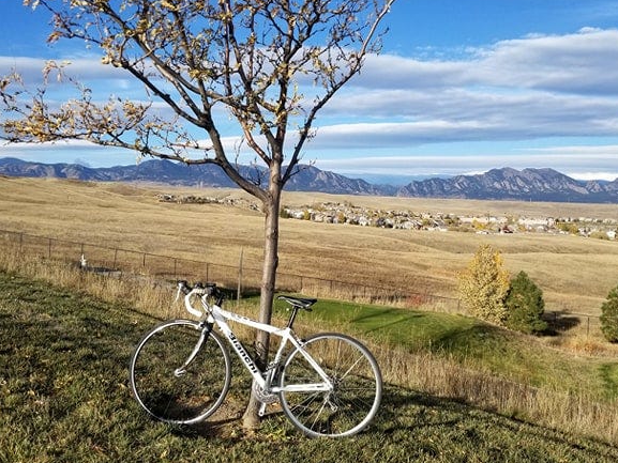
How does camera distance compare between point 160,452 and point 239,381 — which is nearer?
point 160,452

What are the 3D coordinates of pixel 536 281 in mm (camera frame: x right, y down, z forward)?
(25506, 5657, 71969)

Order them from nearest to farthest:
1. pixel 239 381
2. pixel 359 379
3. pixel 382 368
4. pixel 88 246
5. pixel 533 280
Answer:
1. pixel 359 379
2. pixel 239 381
3. pixel 382 368
4. pixel 88 246
5. pixel 533 280

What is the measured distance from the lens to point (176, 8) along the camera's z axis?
6.40 m

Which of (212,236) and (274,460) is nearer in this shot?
(274,460)

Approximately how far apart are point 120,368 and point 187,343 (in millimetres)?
923

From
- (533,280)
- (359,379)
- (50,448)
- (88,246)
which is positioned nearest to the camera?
(50,448)

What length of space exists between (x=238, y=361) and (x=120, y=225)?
73241mm

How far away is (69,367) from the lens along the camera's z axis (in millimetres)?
8120

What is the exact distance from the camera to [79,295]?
15780 mm

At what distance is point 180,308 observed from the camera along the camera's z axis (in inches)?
633

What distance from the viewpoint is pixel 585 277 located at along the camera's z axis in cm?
7564

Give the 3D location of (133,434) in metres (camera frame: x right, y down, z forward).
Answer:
(-1.70, 1.97, 6.25)

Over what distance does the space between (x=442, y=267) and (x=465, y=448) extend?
67018 mm

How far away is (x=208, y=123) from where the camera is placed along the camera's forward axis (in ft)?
23.9

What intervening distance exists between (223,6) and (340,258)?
6493cm

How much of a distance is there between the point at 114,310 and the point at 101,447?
8.78 metres

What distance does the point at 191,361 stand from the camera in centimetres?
731

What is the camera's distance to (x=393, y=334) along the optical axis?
23.8m

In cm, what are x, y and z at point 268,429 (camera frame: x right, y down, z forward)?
(-44, 214, 695)

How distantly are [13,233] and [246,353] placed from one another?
52.3 meters

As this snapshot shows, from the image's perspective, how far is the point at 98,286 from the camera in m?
17.0

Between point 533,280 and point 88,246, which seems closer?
point 88,246
